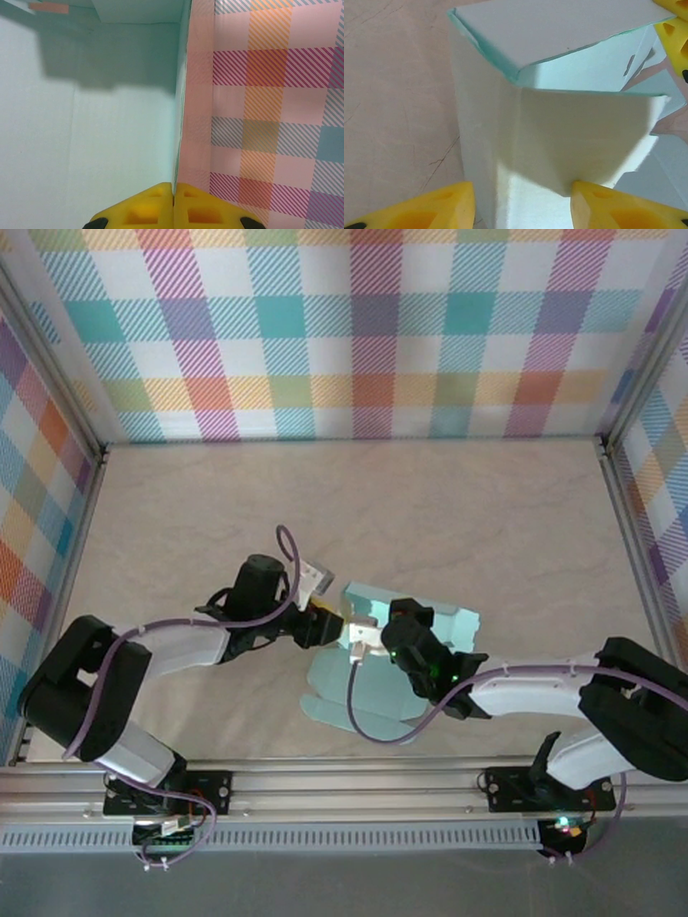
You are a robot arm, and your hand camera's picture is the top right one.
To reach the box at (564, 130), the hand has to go right.
